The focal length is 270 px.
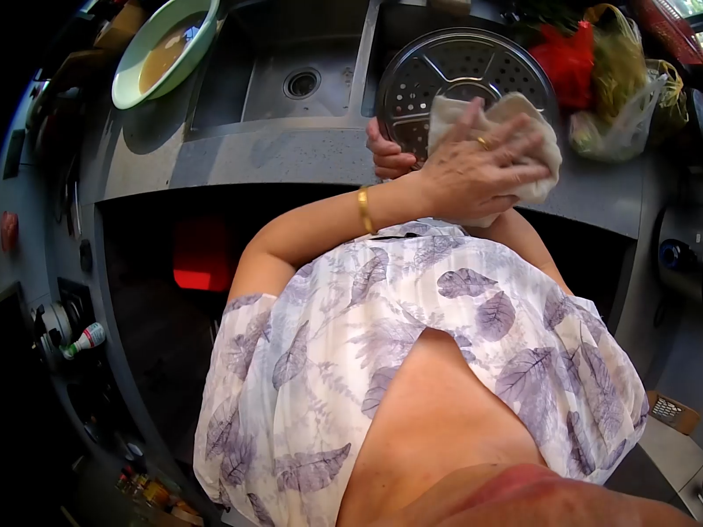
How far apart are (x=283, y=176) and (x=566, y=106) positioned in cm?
57.8

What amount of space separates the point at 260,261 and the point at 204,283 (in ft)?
2.548

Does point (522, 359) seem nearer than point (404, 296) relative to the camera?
Yes

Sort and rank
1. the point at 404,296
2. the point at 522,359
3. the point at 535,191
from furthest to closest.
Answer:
the point at 535,191
the point at 404,296
the point at 522,359

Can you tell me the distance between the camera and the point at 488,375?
5.98 inches

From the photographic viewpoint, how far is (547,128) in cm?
21.5

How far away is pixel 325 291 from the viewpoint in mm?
232

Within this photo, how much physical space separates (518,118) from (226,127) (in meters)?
0.557

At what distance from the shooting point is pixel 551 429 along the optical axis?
0.112m

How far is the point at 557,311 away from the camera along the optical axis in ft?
0.602

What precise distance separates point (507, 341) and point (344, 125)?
1.444ft

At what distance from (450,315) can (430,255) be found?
84 mm

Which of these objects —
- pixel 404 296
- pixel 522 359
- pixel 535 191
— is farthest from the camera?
pixel 535 191

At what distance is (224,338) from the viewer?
0.220 metres

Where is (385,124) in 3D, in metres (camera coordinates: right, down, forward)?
(0.035, -0.168, 0.295)

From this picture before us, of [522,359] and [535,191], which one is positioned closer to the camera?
[522,359]

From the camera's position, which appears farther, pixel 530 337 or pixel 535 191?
pixel 535 191

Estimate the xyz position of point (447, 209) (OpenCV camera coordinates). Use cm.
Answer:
(10.1, -5.9, 27.4)

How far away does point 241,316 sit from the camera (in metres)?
0.234

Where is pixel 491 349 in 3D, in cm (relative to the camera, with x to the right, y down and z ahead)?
(9.8, 6.1, 16.7)

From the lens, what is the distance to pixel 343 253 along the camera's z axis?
266mm

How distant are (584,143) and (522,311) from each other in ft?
1.437

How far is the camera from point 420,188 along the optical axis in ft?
0.905
